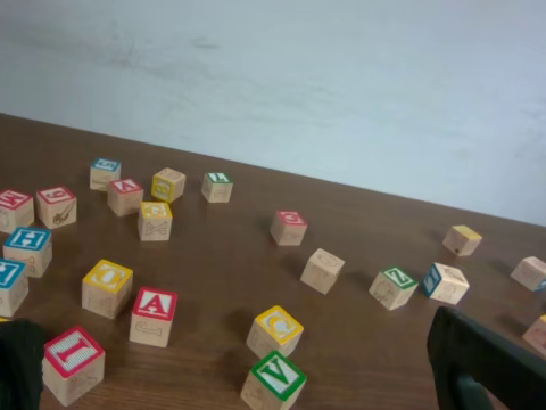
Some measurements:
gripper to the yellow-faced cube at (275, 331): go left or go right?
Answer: Right
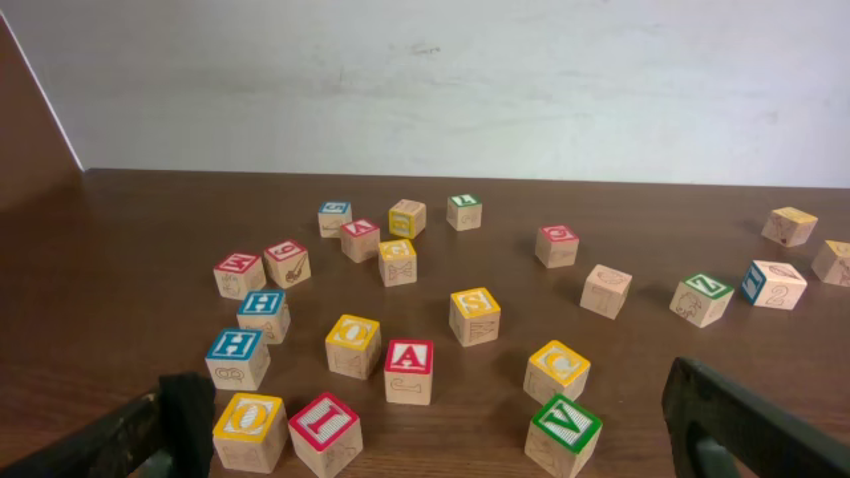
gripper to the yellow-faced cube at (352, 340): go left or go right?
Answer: Left
